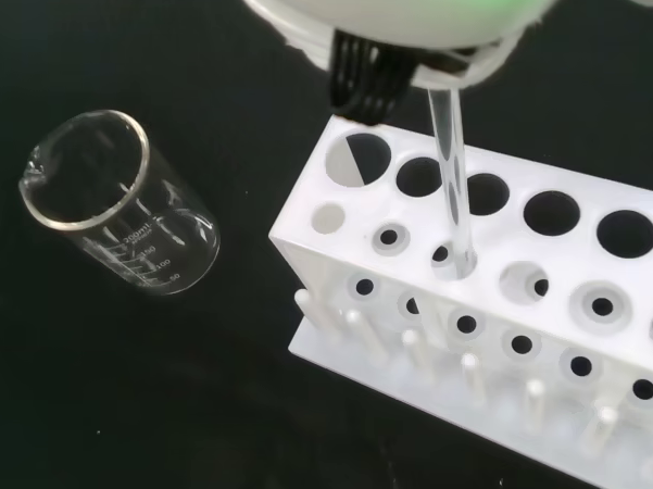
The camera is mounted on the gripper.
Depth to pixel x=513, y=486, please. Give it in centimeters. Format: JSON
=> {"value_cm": 31.2}
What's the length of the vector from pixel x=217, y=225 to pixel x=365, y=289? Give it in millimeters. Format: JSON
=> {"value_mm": 106}
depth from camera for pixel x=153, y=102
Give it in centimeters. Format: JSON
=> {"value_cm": 47.8}
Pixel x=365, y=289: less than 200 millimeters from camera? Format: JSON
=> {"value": false}
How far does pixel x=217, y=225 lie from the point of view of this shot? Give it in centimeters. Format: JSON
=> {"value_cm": 41.5}
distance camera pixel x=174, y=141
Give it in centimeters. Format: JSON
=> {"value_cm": 45.7}
